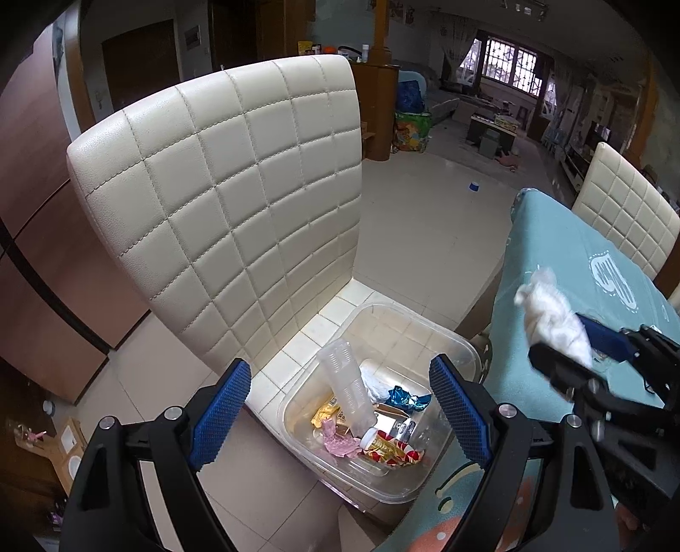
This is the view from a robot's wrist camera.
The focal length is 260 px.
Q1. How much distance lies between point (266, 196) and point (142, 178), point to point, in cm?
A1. 16.1

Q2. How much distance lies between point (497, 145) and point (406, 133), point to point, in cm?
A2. 116.1

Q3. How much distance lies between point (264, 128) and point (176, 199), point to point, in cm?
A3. 13.0

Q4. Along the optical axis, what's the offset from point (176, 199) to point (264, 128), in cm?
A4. 4.6

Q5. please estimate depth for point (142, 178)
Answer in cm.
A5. 16.5

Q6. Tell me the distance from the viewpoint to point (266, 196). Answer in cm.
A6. 30.3

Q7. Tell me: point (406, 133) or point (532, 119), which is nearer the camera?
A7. point (406, 133)

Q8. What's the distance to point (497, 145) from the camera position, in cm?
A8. 220.7

